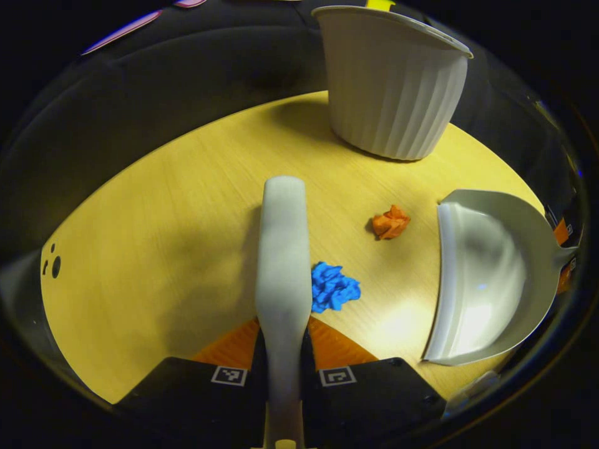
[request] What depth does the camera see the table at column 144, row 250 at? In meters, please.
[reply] 0.196
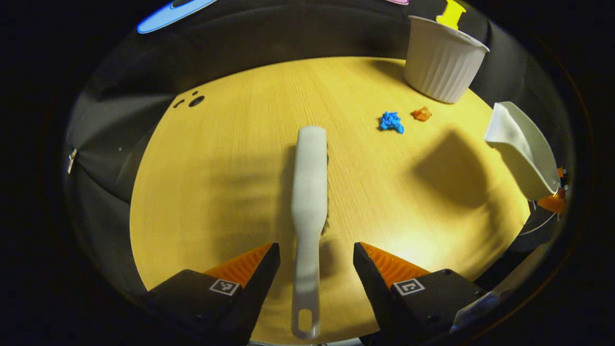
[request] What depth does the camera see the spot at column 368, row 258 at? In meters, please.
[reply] 0.110
